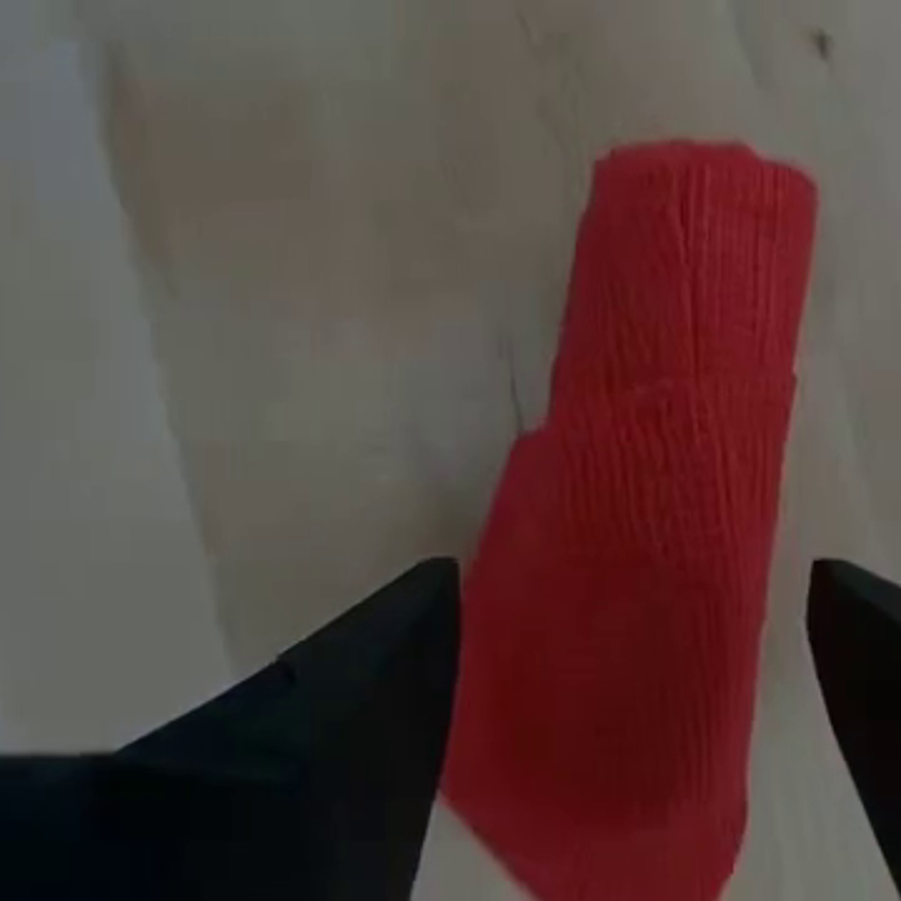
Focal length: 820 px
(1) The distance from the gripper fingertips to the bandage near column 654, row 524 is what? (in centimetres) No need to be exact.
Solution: ~1 centimetre.
